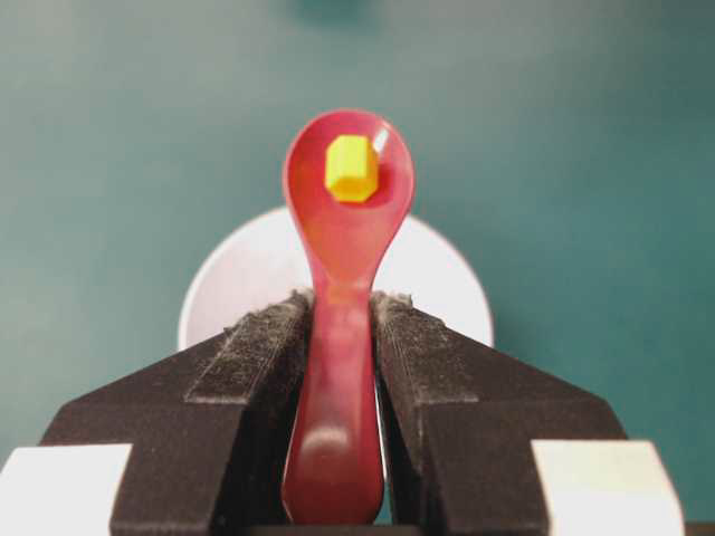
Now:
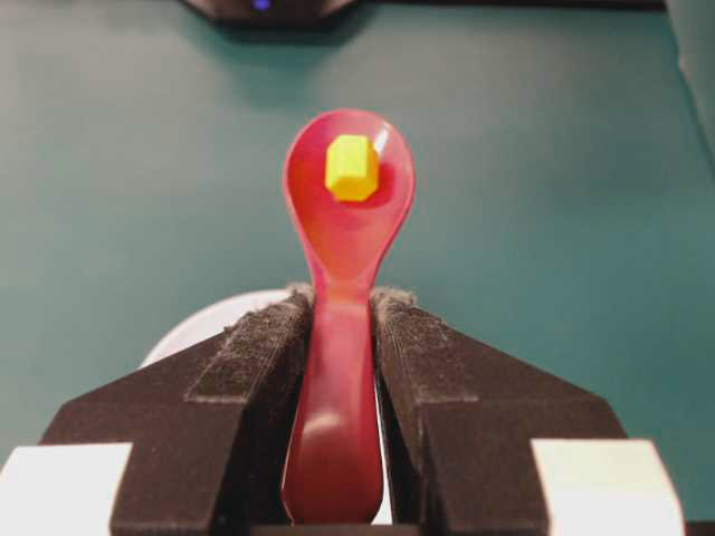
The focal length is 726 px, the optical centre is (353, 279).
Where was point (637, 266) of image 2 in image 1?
[699, 194]
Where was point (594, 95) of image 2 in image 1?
[665, 16]
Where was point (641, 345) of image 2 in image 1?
[698, 274]
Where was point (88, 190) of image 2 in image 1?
[148, 101]
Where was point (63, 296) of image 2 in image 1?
[123, 204]
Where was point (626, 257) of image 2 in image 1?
[688, 185]
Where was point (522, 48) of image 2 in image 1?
out of view
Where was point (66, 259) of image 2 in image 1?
[126, 169]
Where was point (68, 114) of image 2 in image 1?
[128, 25]
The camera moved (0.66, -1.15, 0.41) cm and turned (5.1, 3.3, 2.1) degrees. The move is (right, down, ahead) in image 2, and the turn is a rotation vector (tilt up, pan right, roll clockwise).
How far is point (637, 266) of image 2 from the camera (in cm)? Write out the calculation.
In image 1: (699, 194)
Lens distortion: small
Without the rotation = (699, 194) rotated by (-5.1, -3.3, -2.1) degrees = (645, 249)
Disparity in y = 249 − 266 = -17 px
Pixels from centre = 249 − 279 = -30 px
Depth = (focal length × move down − pixels from centre × move ahead) / disparity = (726 × (-1.15) − (-30) × 0.41) / (-17) = (-834.9 − (-12.3)) / (-17) = -822.6 / (-17) = 48.4 cm
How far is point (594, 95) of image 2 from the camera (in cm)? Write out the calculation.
In image 1: (665, 16)
Lens distortion: small
Without the rotation = (665, 16) rotated by (-5.1, -3.3, -2.1) degrees = (601, 82)
Disparity in y = 82 − 95 = -13 px
Pixels from centre = 82 − 279 = -197 px
Depth = (focal length × move down − pixels from centre × move ahead) / disparity = (726 × (-1.15) − (-197) × 0.41) / (-13) = (-834.9 − (-80.77)) / (-13) = -754.13 / (-13) = 58.0 cm
